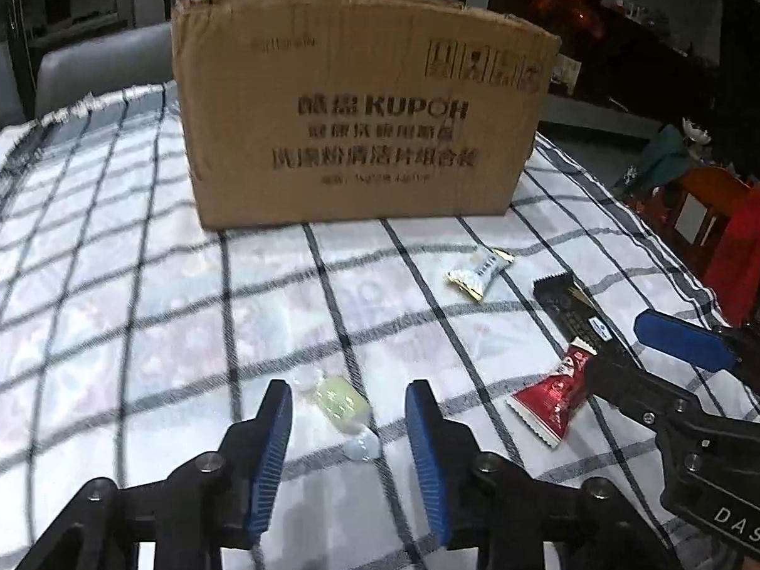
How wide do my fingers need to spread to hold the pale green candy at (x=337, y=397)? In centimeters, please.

About 1.7 centimeters.

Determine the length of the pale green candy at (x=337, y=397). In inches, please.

About 1.1 inches.

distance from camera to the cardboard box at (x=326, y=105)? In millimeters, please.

About 196 millimeters.

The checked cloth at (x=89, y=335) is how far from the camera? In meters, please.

About 0.186 meters.

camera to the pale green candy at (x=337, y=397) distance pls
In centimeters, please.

About 16.4 centimeters.

